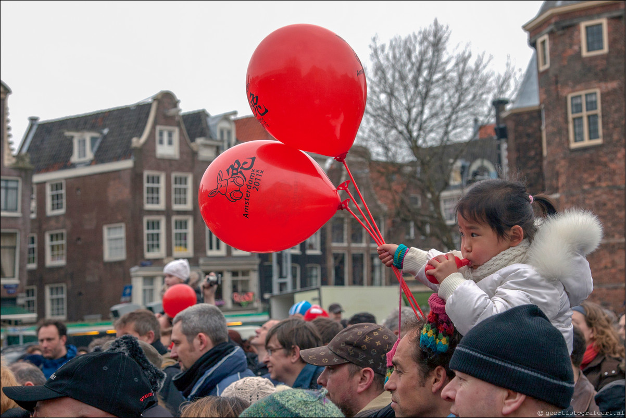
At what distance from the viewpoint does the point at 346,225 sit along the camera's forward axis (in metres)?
31.5

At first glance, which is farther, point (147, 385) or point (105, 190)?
point (105, 190)

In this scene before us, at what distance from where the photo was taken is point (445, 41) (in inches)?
1017

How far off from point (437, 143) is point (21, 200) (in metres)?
17.1

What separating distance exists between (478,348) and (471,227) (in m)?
0.83

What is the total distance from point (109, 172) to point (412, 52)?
16.1m

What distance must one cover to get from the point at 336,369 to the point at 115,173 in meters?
30.9

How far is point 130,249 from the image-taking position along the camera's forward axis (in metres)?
32.0

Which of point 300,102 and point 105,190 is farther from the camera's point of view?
point 105,190

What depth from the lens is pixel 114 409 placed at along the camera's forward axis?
2.69m

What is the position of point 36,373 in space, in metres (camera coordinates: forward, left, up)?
(5.33, 2.18, -1.30)

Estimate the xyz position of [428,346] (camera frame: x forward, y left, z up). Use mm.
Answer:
(2633, -449, -534)

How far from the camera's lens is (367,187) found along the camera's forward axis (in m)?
28.4

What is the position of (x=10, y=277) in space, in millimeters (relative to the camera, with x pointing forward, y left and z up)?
(27141, 12146, -2726)

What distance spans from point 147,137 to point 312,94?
100 feet

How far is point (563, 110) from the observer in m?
25.2

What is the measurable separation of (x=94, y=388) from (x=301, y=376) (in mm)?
2316

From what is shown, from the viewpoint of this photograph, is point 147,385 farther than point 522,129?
No

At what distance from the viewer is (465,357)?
1.88m

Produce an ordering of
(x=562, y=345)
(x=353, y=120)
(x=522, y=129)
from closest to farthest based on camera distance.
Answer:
1. (x=562, y=345)
2. (x=353, y=120)
3. (x=522, y=129)

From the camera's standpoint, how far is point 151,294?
106 ft

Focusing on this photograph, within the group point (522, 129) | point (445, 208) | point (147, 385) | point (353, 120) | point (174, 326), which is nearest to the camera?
point (147, 385)

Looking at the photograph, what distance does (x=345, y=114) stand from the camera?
132 inches
